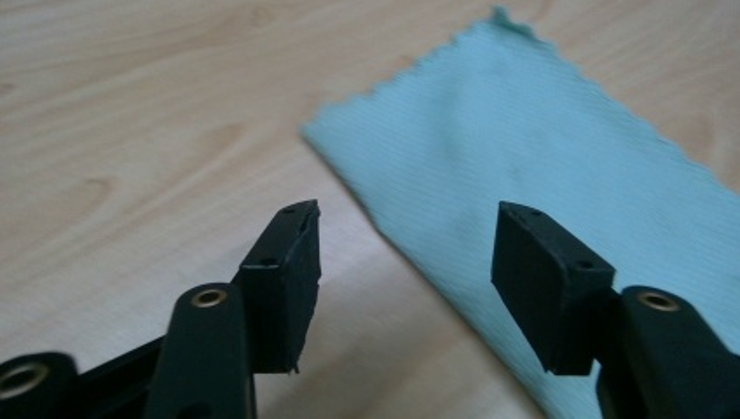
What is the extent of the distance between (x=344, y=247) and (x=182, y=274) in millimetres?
52

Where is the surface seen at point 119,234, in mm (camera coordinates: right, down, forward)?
(-83, 8, 124)

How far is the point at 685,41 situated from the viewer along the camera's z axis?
203mm

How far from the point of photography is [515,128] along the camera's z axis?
161 mm

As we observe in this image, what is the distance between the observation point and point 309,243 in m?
0.090

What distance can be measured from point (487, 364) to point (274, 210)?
0.280 ft

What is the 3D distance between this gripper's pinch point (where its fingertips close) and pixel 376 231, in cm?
2.0

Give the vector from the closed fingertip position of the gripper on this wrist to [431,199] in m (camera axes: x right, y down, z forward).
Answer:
(0.013, -0.011, 0.027)

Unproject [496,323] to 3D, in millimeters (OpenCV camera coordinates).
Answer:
(40, 36, 119)

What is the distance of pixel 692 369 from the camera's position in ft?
0.167

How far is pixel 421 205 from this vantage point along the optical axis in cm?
13.9

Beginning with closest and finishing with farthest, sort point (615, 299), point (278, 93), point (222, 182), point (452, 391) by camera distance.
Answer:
point (615, 299) < point (452, 391) < point (222, 182) < point (278, 93)

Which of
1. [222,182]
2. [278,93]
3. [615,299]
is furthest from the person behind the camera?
[278,93]

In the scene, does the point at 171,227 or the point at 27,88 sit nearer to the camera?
the point at 171,227

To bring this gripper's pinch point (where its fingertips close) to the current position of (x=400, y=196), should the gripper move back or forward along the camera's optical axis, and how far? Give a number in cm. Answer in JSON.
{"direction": "forward", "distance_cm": 2.6}

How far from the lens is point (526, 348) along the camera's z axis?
11.6 cm

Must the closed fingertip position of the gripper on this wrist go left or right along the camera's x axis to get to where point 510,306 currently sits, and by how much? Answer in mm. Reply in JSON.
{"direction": "right", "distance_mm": 24}

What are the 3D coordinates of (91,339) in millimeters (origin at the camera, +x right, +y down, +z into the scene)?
(-80, 37, 108)

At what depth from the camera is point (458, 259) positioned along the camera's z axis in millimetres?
129

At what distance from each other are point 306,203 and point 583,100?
0.146 metres

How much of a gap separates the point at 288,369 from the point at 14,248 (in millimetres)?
108

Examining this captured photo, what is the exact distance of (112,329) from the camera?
110 mm

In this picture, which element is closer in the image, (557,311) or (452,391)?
(557,311)

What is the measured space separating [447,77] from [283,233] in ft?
0.408

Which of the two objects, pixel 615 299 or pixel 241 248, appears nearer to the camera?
pixel 615 299

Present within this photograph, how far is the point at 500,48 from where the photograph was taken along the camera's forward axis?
187 mm

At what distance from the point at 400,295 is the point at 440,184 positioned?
0.047 m
